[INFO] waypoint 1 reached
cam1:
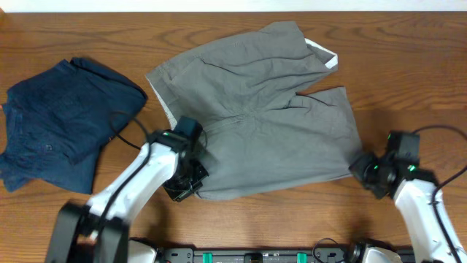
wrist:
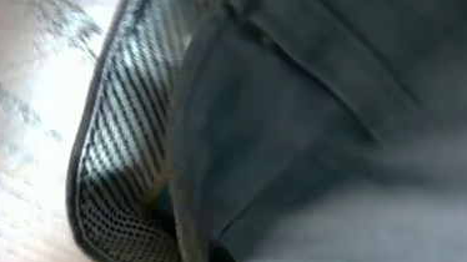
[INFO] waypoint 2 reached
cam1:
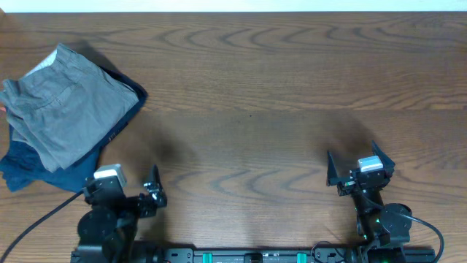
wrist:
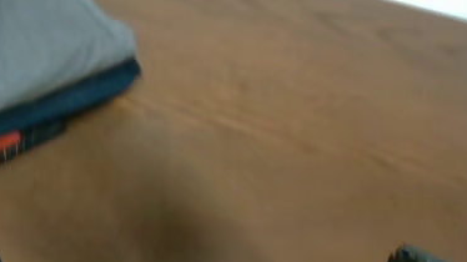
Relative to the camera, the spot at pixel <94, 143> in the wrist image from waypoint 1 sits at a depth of 10.9 centimeters.
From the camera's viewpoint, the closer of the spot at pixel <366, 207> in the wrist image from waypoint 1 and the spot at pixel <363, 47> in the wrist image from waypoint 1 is the spot at pixel <363, 47> in the wrist image from waypoint 1.
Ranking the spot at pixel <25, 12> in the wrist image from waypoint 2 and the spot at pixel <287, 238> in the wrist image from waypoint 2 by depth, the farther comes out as the spot at pixel <287, 238> in the wrist image from waypoint 2.
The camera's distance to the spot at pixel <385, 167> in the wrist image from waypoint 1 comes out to 12.6 centimeters.
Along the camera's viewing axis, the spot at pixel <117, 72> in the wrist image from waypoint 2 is 36.3 centimeters out.
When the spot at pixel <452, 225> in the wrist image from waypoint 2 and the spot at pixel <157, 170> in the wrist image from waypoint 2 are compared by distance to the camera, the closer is the spot at pixel <157, 170> in the wrist image from waypoint 2.
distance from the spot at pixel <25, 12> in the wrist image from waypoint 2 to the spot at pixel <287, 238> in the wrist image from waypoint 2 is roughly 27.3 centimeters
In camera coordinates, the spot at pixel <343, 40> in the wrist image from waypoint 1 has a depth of 10.0 centimeters.
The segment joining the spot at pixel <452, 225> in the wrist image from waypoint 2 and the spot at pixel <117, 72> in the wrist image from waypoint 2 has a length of 35.2 centimeters.
